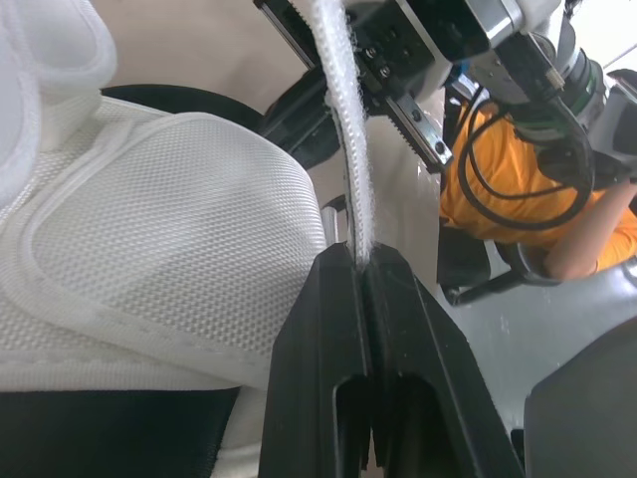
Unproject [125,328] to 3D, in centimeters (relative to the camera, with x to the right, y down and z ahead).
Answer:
(-3.9, 1.8, 7.7)

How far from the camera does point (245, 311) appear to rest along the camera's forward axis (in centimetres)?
8.6

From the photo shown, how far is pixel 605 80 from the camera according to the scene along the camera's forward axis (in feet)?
0.896

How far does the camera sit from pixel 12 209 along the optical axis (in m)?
0.083

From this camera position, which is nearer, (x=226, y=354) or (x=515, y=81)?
(x=226, y=354)

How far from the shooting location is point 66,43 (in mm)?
97

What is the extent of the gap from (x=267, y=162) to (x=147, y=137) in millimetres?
36

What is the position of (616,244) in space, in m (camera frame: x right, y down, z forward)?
(0.624, 0.017, 0.822)

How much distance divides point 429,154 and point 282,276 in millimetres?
117

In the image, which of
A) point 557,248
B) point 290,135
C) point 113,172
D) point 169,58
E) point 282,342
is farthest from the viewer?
point 557,248

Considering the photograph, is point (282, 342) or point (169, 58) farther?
point (169, 58)

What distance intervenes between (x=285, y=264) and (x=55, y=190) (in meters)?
0.055

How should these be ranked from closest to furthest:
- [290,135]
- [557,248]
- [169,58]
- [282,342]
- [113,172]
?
[282,342] < [113,172] < [290,135] < [169,58] < [557,248]

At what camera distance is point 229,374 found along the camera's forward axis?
8.2 cm

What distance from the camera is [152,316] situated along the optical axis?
0.078 meters

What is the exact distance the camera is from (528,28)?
13.5cm

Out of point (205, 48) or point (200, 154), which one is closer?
point (200, 154)

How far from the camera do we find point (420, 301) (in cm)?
6.7

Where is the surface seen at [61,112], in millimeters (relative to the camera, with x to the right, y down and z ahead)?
(-67, -32, 100)

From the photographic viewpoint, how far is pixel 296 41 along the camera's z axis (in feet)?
0.622

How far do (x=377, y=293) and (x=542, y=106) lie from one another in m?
0.139

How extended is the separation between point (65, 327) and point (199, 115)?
7.9 cm

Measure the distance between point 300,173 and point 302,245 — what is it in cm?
4.0
